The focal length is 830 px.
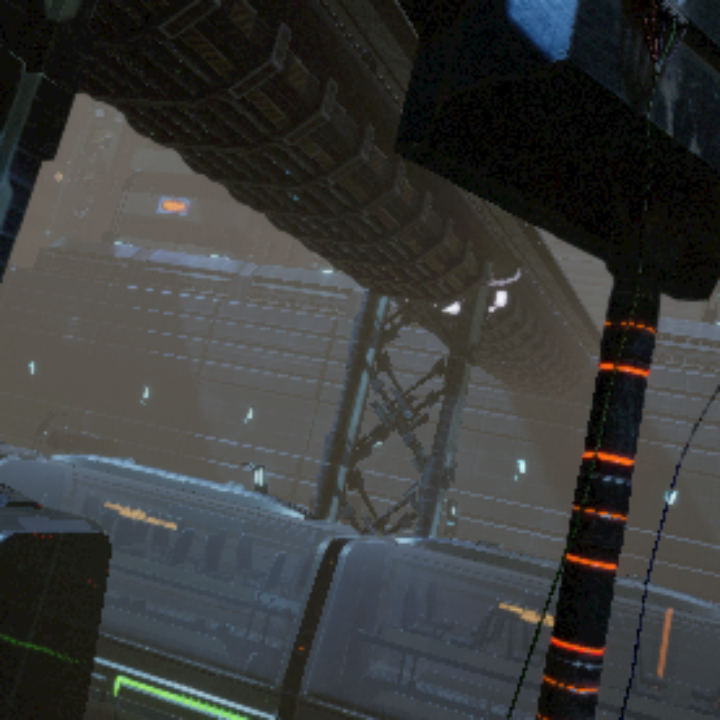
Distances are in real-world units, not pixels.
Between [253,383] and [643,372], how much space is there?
33.7 meters

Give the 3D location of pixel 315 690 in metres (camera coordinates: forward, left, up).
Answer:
(15.45, 0.64, -5.73)

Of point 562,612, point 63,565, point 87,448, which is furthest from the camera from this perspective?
point 87,448

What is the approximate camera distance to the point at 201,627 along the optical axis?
61.0ft

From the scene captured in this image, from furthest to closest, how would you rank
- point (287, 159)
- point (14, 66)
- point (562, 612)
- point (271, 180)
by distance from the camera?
point (271, 180) > point (287, 159) > point (14, 66) > point (562, 612)

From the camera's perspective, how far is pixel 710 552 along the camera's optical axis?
28.4 meters

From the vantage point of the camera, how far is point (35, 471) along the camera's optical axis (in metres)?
20.2

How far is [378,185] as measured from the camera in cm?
1365

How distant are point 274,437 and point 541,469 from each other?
1164 centimetres

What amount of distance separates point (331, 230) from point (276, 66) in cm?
537

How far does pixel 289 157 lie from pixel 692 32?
8.91 meters

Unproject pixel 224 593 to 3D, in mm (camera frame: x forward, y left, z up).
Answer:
(16407, 2354, -4256)

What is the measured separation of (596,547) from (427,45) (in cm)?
264

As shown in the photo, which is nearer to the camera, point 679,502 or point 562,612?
point 562,612

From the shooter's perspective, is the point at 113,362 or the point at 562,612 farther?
the point at 113,362

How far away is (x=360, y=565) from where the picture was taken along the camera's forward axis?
16.3 m

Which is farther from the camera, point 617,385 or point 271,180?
point 271,180

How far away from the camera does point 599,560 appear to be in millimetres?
4008

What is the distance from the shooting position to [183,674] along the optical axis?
1618 centimetres

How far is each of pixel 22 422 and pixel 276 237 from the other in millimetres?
18910

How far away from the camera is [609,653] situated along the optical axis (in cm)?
2945

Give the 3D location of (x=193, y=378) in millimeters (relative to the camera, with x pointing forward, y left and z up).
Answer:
(38777, 7082, -614)

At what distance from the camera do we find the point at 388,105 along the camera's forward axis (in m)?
12.6
